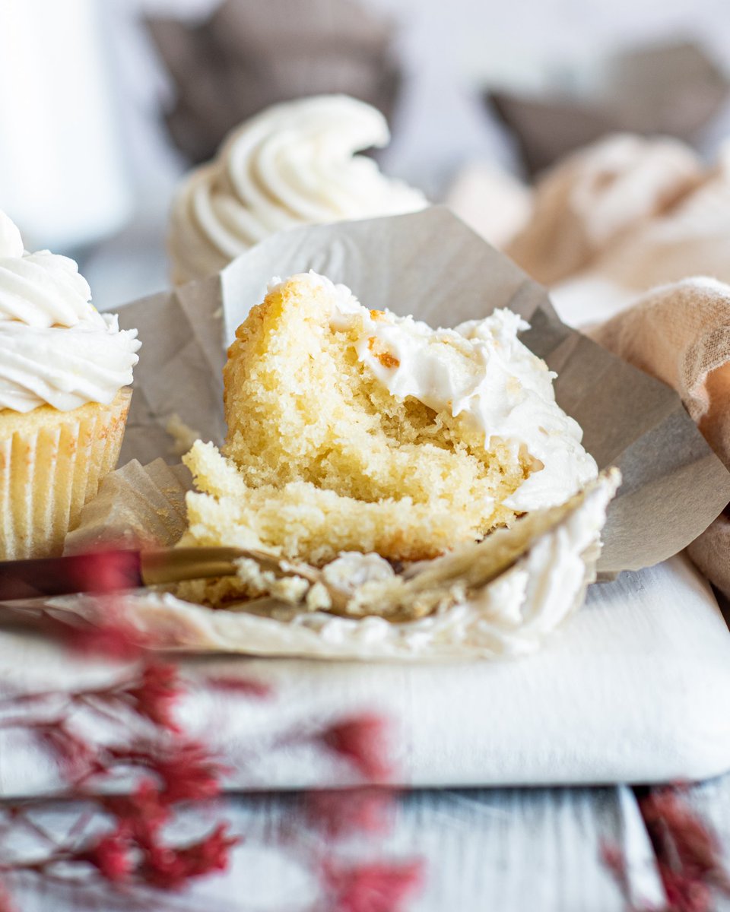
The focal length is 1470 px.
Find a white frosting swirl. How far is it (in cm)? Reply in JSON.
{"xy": [476, 387], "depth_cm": 24.5}
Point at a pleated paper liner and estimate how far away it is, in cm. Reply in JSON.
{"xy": [321, 632], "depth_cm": 20.4}
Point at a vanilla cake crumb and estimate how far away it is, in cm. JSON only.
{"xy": [376, 430], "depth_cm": 25.1}
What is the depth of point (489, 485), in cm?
24.3
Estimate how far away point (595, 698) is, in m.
0.206
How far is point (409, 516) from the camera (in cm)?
22.4
